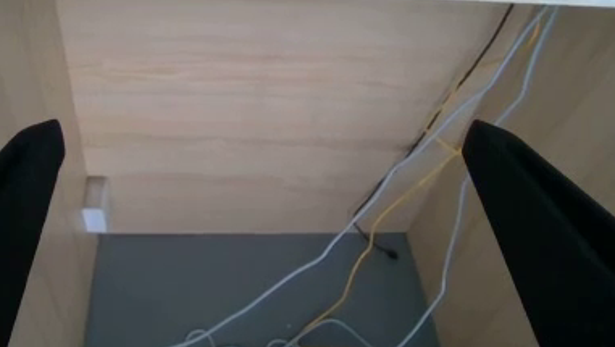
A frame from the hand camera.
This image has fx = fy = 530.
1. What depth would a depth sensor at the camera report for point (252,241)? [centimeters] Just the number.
130
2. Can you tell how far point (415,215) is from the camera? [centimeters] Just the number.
133
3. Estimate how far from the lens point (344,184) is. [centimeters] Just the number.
123
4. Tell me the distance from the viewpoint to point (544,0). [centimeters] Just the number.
26
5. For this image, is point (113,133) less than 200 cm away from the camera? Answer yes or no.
Yes
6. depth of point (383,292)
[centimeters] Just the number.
128
